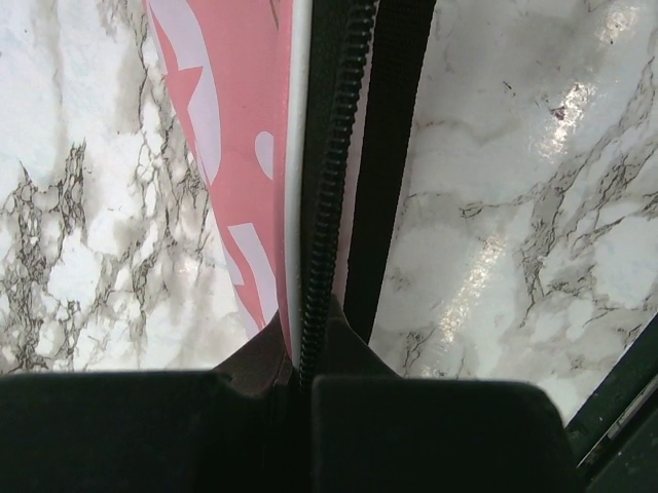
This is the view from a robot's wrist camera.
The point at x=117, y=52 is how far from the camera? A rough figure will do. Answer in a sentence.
Along the camera's viewing axis, the point at x=117, y=52 is 26 cm out.
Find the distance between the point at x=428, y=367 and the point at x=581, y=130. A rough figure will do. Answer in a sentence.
The point at x=428, y=367 and the point at x=581, y=130 are 17 cm apart.
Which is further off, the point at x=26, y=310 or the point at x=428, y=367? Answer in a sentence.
Out of the point at x=26, y=310 and the point at x=428, y=367, the one further from the camera is the point at x=26, y=310.
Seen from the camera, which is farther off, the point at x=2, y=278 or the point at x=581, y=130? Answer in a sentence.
Comparing the point at x=581, y=130 and the point at x=2, y=278, the more distant object is the point at x=2, y=278.
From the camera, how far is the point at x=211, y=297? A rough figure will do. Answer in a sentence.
Relative to the camera, the point at x=211, y=297 sits at a depth of 29 cm.
